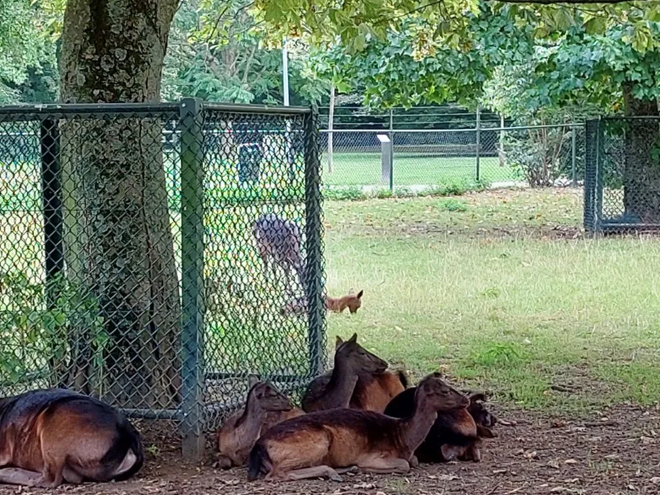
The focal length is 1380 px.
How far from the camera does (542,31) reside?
31.7 ft

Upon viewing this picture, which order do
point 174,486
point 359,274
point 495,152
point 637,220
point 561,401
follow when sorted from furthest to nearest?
1. point 495,152
2. point 637,220
3. point 359,274
4. point 561,401
5. point 174,486

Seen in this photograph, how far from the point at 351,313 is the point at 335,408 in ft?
15.4

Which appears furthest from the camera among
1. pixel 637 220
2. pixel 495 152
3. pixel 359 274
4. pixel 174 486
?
pixel 495 152

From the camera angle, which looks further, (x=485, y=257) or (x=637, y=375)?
(x=485, y=257)

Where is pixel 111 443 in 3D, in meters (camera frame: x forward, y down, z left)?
(6.45, 0.92, 1.03)

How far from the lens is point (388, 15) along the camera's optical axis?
9.26 meters

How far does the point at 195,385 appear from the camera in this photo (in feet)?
22.3

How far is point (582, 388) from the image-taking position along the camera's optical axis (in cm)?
880

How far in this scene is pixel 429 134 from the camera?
32.4 m

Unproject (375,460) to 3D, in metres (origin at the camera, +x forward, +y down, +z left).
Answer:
(6.68, 1.04, -0.22)

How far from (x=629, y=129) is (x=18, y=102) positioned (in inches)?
1501

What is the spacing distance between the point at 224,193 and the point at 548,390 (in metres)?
2.88

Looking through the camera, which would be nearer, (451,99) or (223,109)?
(223,109)

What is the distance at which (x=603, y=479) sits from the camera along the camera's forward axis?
255 inches

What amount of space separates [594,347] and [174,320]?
408cm

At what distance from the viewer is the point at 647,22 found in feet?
34.7

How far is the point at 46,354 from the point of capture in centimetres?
712

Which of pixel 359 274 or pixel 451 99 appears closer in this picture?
pixel 359 274

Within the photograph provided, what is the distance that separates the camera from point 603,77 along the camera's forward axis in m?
18.3

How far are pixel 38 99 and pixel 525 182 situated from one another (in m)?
30.5

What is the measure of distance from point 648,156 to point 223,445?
44.8 ft

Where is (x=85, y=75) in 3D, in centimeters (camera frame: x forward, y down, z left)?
(733, -91, 130)
